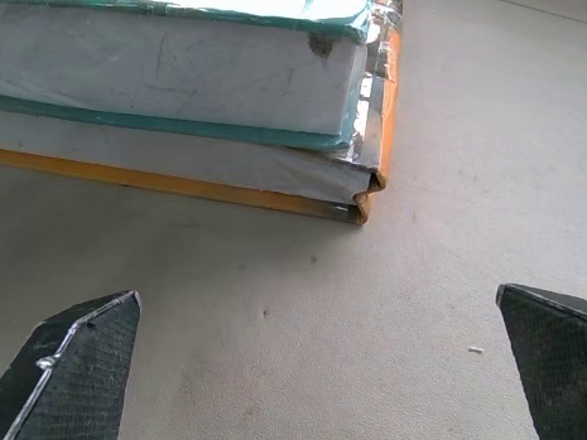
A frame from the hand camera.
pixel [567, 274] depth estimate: 16.0 centimetres.
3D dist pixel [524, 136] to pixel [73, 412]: 19.4 centimetres.
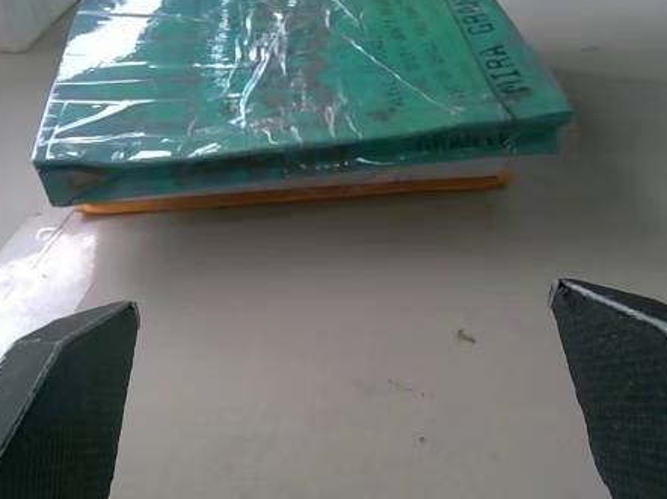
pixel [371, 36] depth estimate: 29.4 centimetres.
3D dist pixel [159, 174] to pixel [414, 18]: 15.1 centimetres.
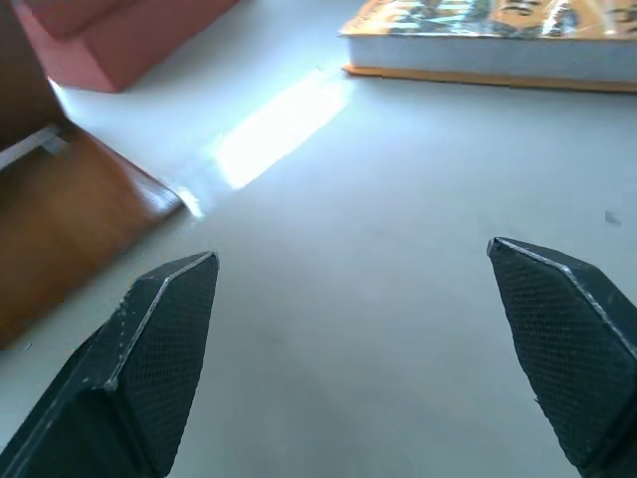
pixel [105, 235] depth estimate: 22.4 centimetres.
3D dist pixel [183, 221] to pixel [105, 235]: 4.5 centimetres.
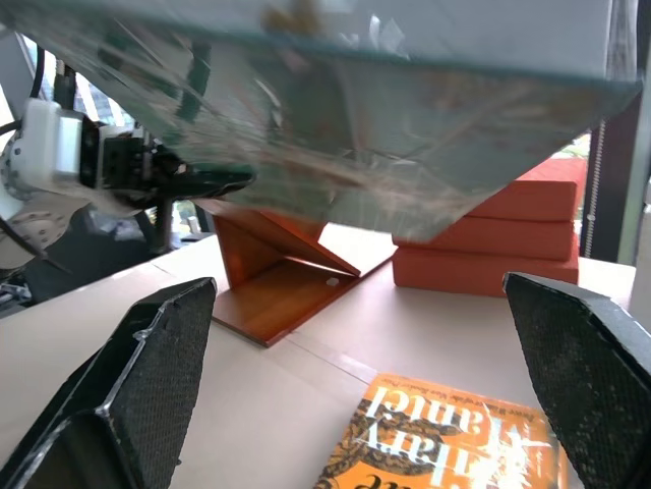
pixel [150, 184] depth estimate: 28.0 centimetres.
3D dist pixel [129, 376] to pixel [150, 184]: 24.3 centimetres.
